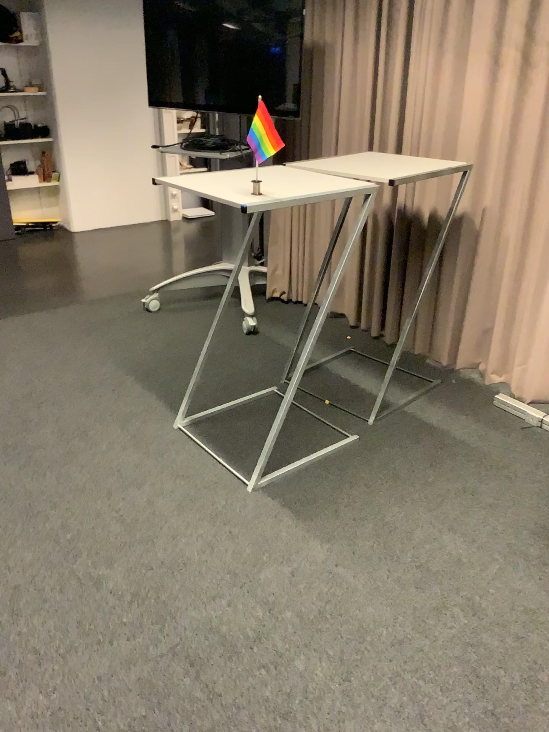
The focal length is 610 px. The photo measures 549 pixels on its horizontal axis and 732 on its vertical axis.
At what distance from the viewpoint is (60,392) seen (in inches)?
120

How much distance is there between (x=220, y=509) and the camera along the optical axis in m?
2.26

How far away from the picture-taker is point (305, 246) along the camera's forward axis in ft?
13.0

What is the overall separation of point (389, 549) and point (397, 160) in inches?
66.5

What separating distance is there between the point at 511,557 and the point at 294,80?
2.74 m

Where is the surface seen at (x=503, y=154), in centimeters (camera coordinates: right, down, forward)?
(104, -92, 276)

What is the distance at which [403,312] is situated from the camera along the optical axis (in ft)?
9.23

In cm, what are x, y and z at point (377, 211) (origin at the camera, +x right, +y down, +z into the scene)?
(57, -80, 333)

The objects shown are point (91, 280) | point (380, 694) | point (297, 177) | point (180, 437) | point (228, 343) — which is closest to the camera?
point (380, 694)

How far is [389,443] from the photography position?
2.67m

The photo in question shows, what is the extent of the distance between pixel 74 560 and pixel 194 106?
275 centimetres

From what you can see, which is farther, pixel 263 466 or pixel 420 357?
pixel 420 357

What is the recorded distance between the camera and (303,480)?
242 cm

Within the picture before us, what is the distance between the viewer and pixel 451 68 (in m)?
2.84

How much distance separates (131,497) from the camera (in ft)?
7.59

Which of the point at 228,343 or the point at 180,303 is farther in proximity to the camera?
the point at 180,303

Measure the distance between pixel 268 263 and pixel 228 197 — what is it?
7.19ft

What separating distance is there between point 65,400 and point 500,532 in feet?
6.64

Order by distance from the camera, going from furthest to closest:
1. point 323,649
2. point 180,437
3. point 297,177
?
point 180,437
point 297,177
point 323,649

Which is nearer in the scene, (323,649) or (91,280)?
(323,649)

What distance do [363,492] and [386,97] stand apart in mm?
2076

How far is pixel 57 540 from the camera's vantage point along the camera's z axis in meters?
2.10

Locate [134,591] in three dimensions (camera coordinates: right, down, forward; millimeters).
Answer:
(-431, 726, 1893)
